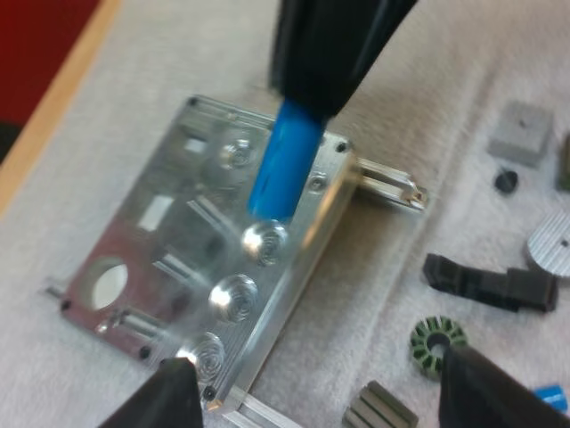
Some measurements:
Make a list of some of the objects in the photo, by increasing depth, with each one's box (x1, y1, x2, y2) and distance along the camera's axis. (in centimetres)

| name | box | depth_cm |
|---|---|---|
| black plastic part | [439, 346, 570, 428] | 8.7 |
| black plastic part | [271, 0, 416, 118] | 14.6 |
| blue cylinder | [248, 99, 326, 221] | 16.6 |
| black plastic part | [423, 254, 558, 312] | 38.1 |
| green gear | [411, 317, 468, 381] | 38.2 |
| silver metal plate | [527, 212, 570, 278] | 39.8 |
| gray square block | [487, 101, 553, 167] | 43.2 |
| silver metal plate | [61, 97, 361, 411] | 43.8 |
| black plastic part | [494, 169, 518, 194] | 43.8 |

